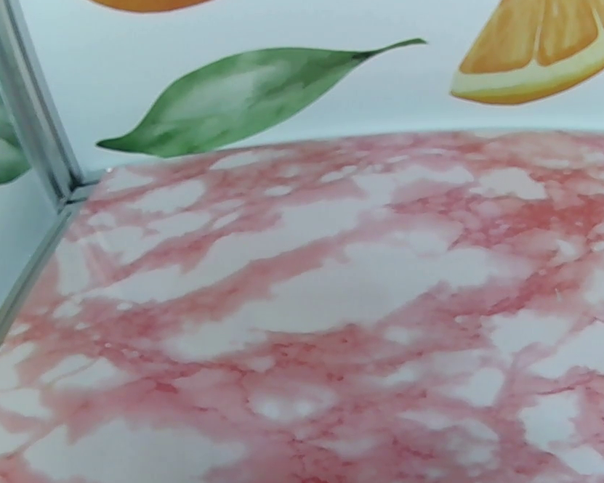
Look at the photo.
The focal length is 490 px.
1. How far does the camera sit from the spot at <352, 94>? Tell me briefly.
410 millimeters or so.
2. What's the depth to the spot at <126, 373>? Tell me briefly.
That's 234 millimeters.
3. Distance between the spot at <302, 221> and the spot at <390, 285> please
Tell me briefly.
About 80 millimeters apart.
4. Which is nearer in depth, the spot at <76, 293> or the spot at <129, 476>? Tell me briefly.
Going with the spot at <129, 476>.
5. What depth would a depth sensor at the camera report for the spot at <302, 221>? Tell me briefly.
It's 312 millimeters away.
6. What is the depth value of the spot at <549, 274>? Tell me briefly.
Close to 244 millimeters.
